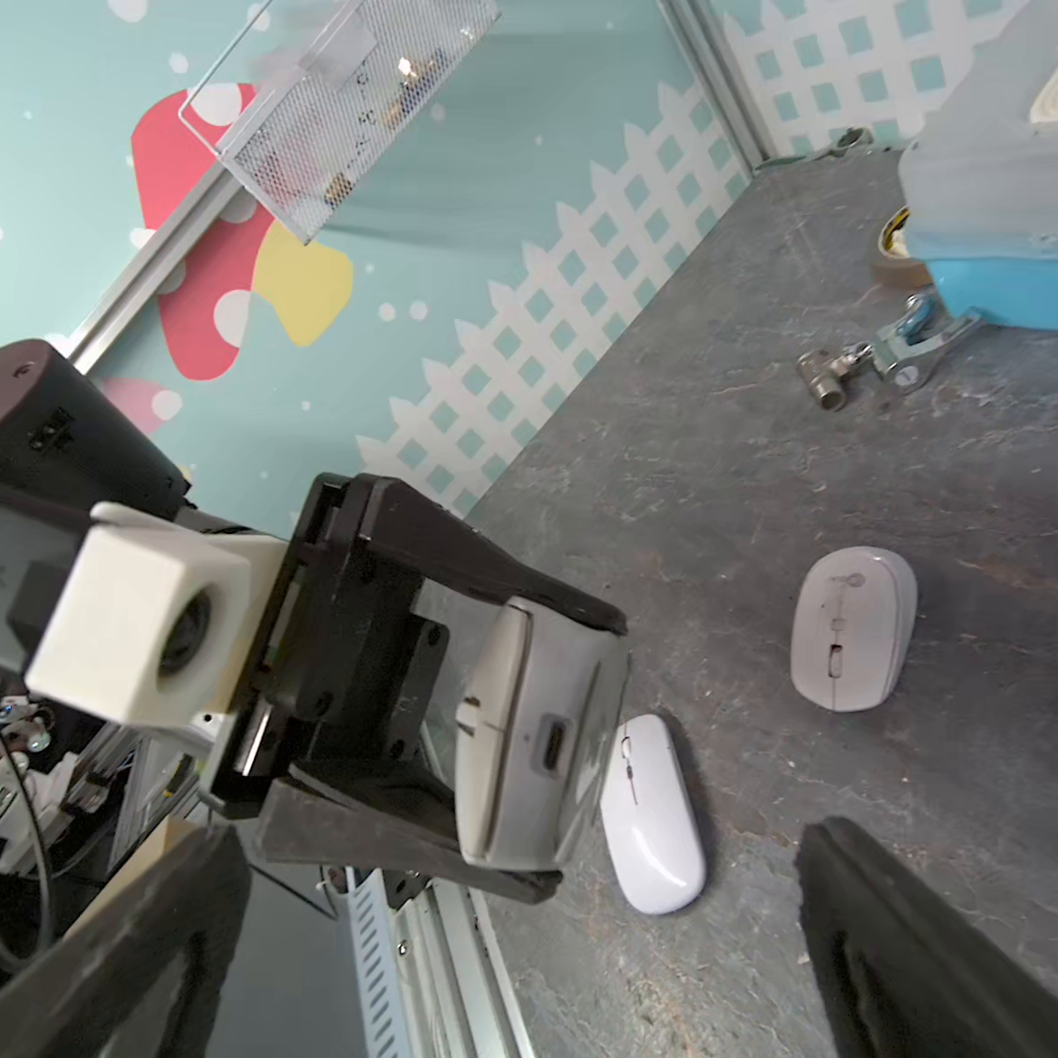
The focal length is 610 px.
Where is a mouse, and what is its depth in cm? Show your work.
Location: (645, 802)
Opposite edges: (603, 828), (690, 804)
Span in the image = √((690 - 603)² + (828 - 804)²) = 90 px
Actual span ≈ 5.6 cm
Depth = focal length · actual span / span in the image = 610 · 5.6 / 90 = 38.0 cm
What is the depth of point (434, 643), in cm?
22.6
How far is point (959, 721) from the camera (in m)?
0.310
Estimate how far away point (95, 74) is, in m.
0.543
